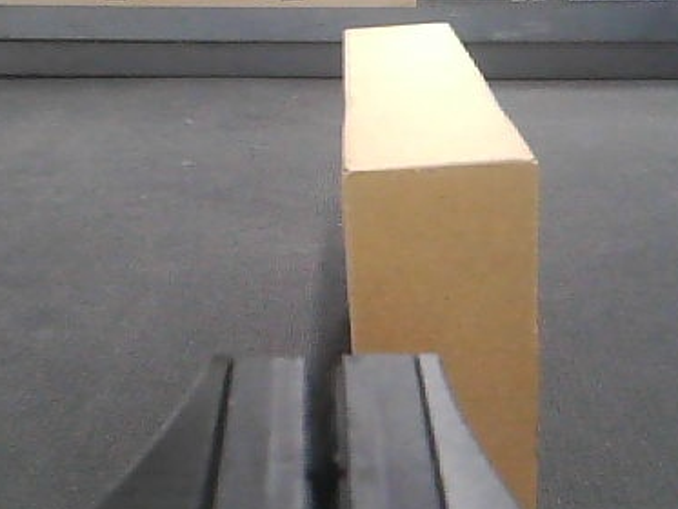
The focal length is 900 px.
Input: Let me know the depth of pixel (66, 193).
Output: 67.0 cm.
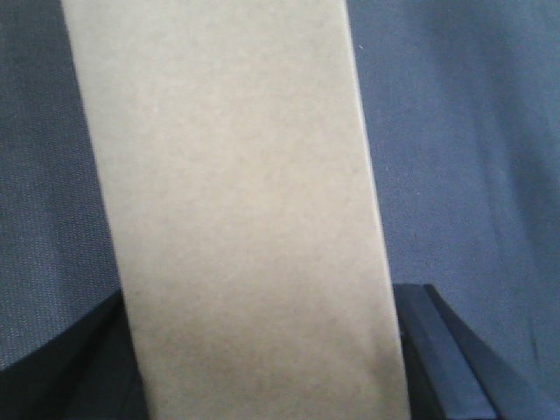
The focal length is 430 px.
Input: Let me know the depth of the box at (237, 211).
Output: 7.8 cm.
